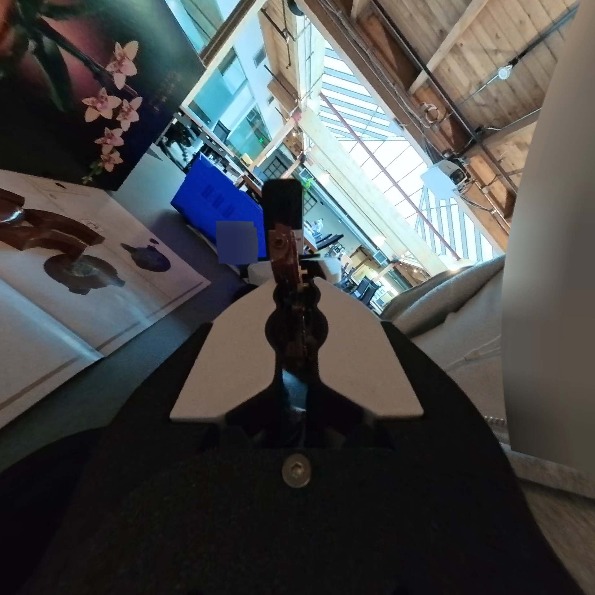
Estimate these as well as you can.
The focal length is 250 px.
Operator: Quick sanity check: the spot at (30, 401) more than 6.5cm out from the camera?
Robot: yes
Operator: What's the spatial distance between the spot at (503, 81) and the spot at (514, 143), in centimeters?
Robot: 69.9
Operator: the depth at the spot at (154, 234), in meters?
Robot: 0.329
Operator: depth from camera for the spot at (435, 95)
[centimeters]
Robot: 331.1
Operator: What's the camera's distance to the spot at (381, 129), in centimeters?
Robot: 468.0
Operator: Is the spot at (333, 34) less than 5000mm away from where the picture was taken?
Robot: yes
